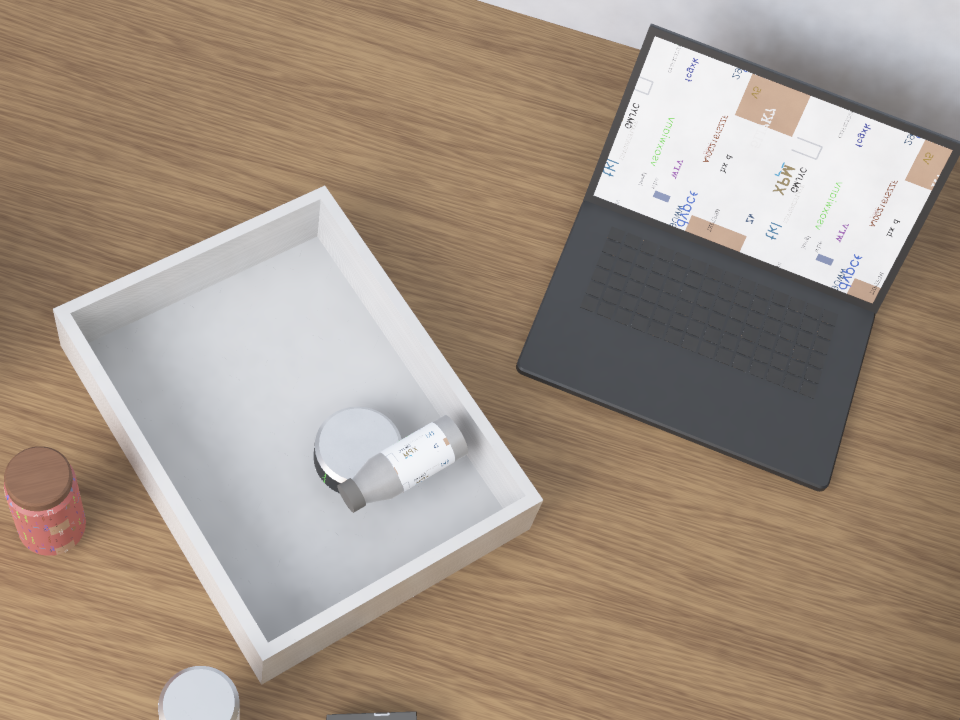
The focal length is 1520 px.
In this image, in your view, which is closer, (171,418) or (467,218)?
(171,418)

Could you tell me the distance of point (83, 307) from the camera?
145.6 centimetres

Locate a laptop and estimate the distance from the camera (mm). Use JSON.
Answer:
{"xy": [735, 256], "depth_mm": 1664}

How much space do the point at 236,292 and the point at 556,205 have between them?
36.7 centimetres

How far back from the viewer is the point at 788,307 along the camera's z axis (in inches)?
64.73

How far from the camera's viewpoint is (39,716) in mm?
1347

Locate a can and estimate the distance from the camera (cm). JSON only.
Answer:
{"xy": [350, 443], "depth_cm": 147.0}

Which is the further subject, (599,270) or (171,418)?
(599,270)

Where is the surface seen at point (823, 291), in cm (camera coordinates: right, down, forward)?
(37.4, -7.5, 166.0)

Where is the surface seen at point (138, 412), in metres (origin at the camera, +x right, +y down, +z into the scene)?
(-0.334, 0.051, 1.491)

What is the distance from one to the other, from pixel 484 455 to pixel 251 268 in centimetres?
32.4

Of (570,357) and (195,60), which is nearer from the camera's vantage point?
(570,357)

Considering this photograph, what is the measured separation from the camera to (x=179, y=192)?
1618mm

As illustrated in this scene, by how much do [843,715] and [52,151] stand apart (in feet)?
3.25

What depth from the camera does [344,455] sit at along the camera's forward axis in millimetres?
1463

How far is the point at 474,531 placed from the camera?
1406 millimetres

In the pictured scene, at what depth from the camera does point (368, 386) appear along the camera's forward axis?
1540 millimetres

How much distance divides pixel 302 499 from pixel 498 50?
60.7cm

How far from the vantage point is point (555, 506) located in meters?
1.51
